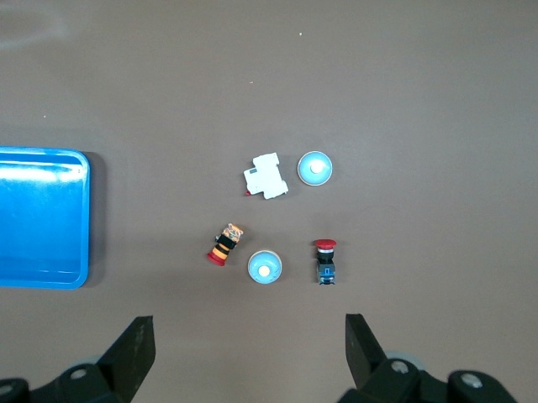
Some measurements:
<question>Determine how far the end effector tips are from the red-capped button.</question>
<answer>The gap from the gripper tips to the red-capped button is around 17.3 in.</answer>
